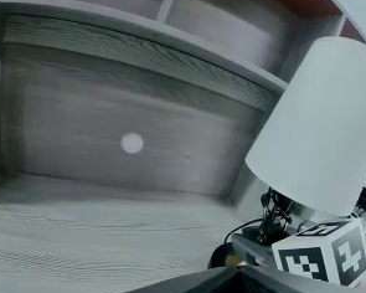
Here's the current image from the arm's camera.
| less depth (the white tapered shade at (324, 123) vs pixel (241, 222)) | the white tapered shade at (324, 123) |
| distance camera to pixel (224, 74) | 400 millimeters |
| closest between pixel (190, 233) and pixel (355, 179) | pixel (355, 179) |
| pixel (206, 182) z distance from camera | 512 millimeters |
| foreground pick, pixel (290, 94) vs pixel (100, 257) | pixel (290, 94) |
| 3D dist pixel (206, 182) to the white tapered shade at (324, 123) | 398 millimeters |
